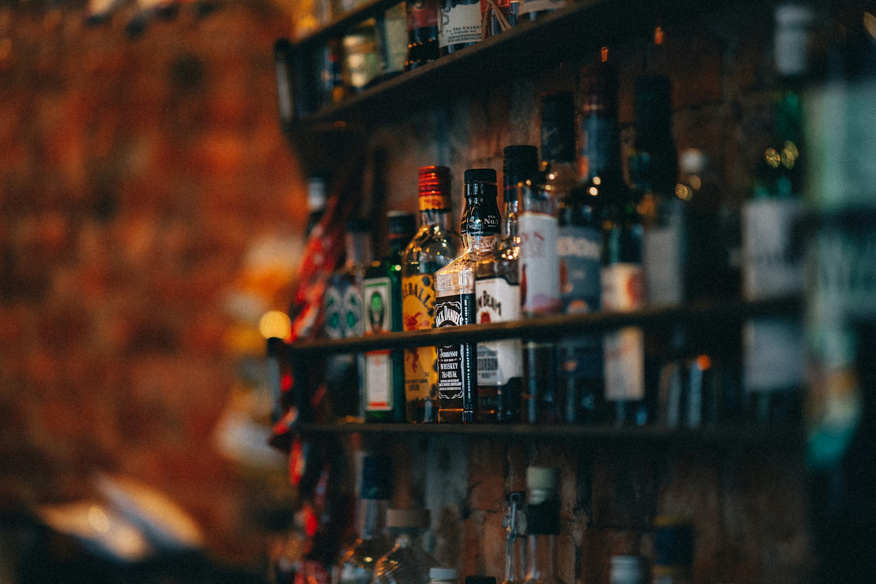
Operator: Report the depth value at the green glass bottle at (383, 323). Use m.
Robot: 1.575 m
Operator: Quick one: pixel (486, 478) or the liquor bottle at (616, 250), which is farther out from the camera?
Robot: pixel (486, 478)
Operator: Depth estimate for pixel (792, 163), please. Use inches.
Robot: 48.1 in
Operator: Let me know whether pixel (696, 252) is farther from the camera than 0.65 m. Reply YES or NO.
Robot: YES
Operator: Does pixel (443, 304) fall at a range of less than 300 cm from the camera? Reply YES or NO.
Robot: YES
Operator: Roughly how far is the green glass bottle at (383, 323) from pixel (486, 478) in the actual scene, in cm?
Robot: 21.4 cm
